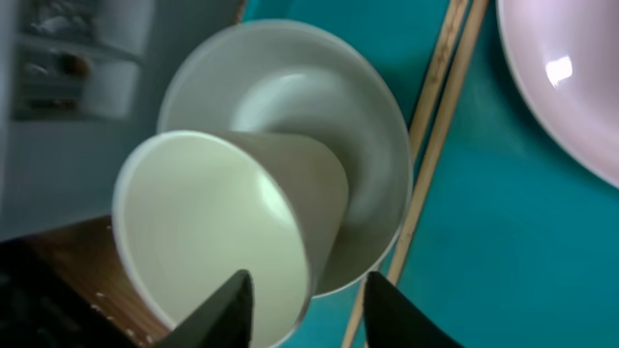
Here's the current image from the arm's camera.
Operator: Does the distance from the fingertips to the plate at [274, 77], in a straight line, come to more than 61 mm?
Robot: yes
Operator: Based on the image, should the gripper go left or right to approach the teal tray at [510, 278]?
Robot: right
